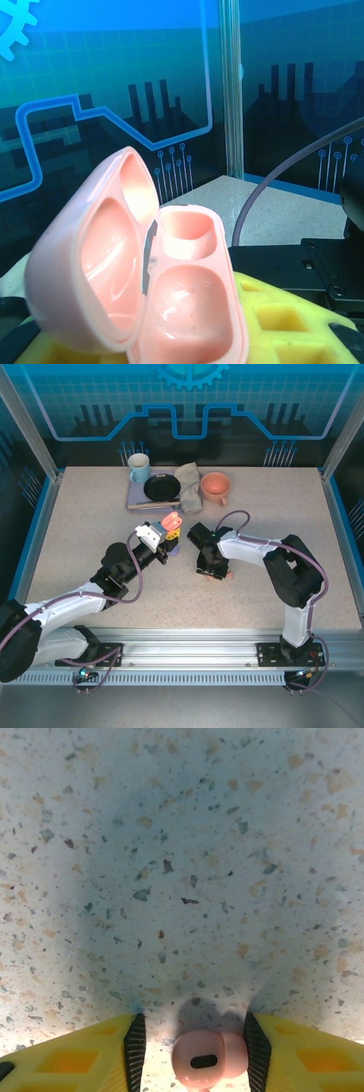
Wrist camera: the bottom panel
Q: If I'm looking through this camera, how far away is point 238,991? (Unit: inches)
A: 3.4 in
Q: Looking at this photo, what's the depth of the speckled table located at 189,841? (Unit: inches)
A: 2.8 in
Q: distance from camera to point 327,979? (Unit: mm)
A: 82 mm
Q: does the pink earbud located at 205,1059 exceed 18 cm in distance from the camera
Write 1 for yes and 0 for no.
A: 0
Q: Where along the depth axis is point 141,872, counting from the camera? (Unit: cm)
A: 7.6 cm
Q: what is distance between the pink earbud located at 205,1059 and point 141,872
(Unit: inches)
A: 2.0 in
